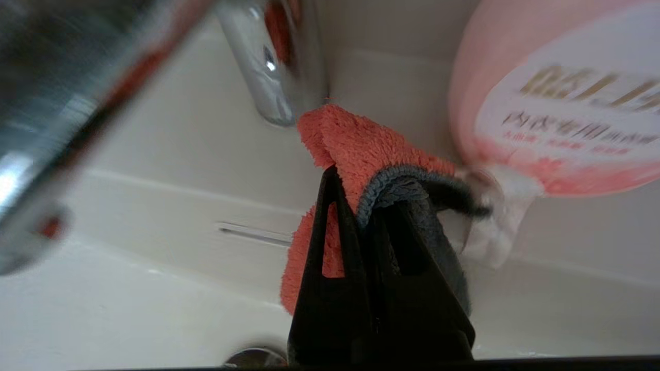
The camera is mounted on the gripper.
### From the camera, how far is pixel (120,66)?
8.1 cm

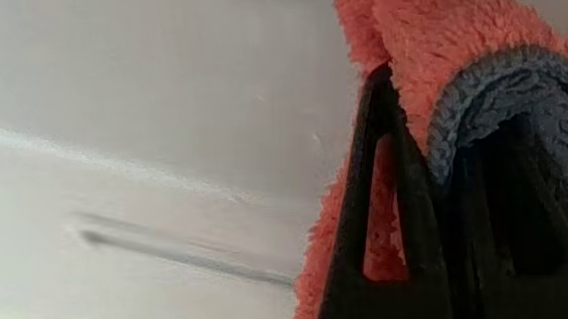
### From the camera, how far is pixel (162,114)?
15.2 cm

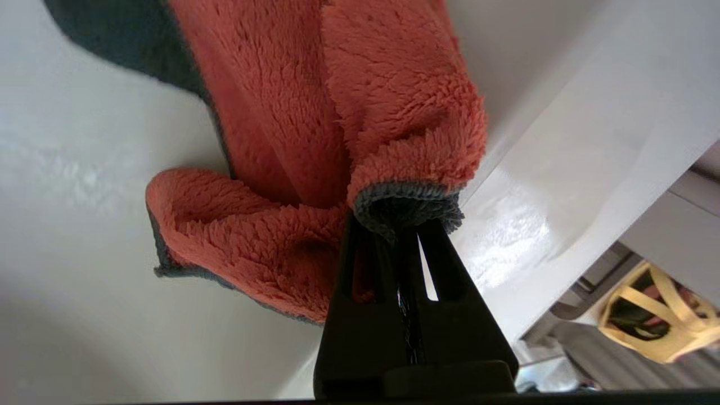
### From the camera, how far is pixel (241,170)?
15.9 cm

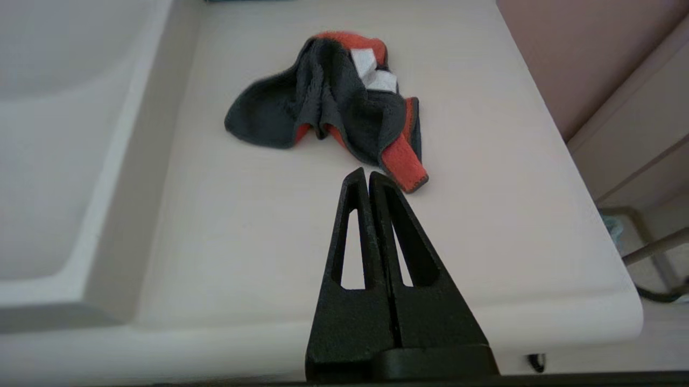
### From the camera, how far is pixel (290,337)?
24.5 cm

